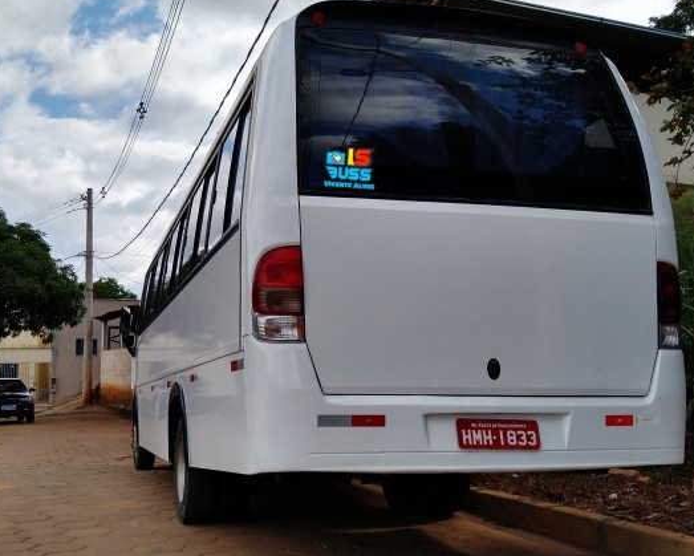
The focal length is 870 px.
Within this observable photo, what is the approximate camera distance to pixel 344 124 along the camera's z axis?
439 centimetres

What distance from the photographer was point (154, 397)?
881 cm

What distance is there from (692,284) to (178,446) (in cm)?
529

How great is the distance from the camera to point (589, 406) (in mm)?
4356

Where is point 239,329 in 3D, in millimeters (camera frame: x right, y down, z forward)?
(-552, 265, 4475)

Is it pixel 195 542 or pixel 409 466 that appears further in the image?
pixel 195 542

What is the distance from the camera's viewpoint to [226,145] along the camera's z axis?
19.2 ft

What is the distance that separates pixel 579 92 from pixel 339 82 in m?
1.39

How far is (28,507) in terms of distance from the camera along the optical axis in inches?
307

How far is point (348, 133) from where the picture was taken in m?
4.37

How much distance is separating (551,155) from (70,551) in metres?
3.89

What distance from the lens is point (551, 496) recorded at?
6354 mm

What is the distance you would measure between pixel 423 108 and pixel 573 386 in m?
1.62

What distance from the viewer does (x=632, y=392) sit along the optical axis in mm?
4459

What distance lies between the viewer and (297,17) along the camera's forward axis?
4.60 m

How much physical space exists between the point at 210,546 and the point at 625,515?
269 cm

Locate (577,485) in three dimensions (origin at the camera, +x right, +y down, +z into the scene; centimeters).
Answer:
(172, 154, 651)

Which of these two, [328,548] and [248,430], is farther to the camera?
[328,548]

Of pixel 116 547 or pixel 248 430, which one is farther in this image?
pixel 116 547

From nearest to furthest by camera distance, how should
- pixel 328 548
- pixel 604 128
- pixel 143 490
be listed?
pixel 604 128
pixel 328 548
pixel 143 490

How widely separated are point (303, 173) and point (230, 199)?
1089 mm

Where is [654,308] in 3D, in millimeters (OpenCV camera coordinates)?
(1616, 160, 4559)

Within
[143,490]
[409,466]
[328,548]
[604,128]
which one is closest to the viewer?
[409,466]
